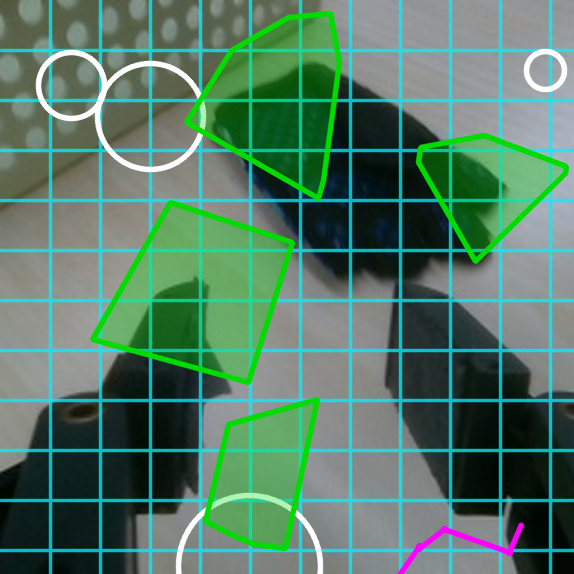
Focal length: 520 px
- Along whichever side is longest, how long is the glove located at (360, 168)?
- ~13.1 cm
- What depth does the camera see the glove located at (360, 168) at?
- ~22.0 cm
